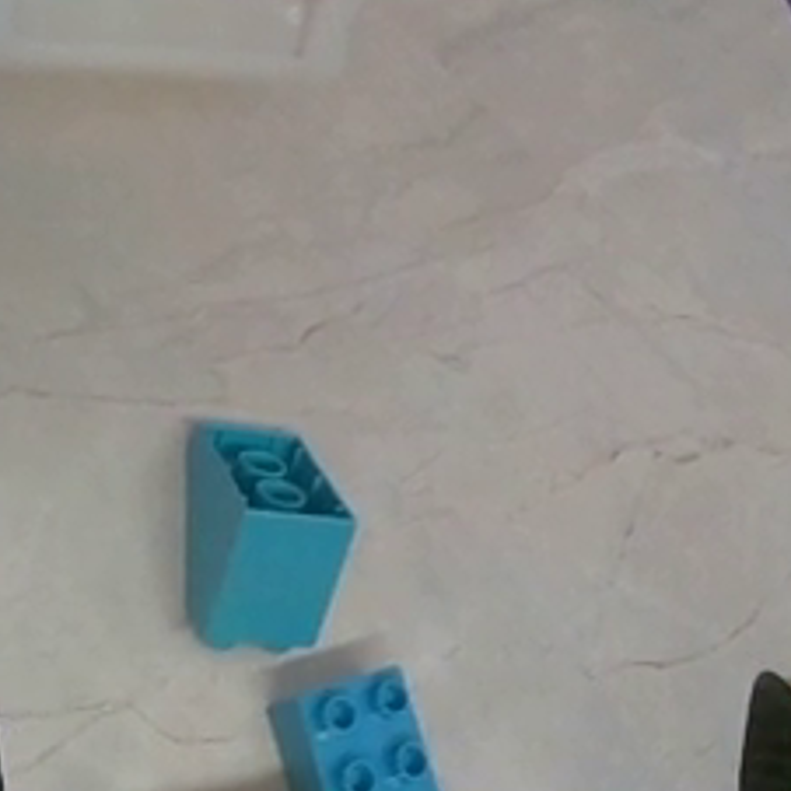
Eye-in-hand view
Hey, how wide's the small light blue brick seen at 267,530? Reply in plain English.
Maybe 0.044 m.
